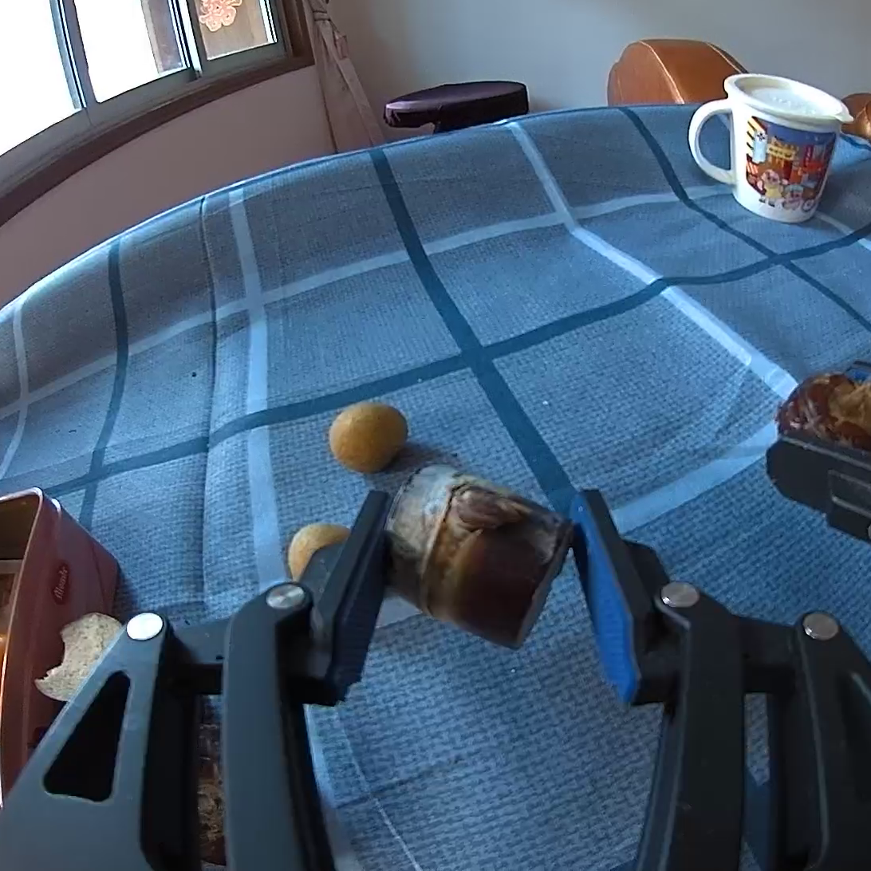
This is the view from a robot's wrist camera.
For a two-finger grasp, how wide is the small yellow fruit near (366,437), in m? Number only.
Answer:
0.026
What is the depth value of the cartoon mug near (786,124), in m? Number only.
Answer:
0.246
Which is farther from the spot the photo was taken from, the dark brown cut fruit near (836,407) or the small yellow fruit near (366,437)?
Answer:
small yellow fruit
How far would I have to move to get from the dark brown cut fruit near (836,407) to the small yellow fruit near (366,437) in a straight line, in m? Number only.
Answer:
0.150
